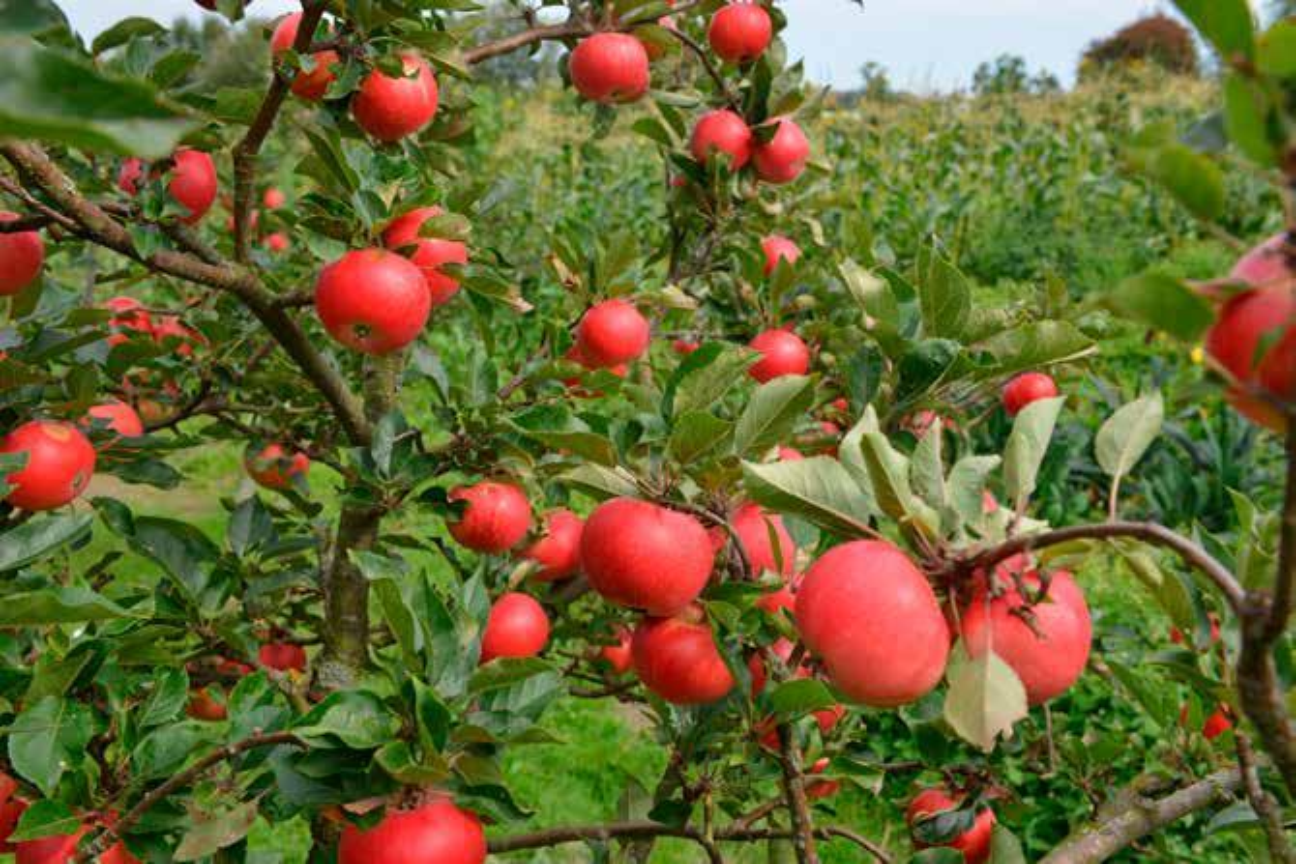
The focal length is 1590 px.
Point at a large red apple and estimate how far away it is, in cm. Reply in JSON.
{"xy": [873, 623], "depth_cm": 79.5}
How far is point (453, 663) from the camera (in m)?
1.03
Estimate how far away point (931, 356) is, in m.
1.03
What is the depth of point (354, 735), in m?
0.96
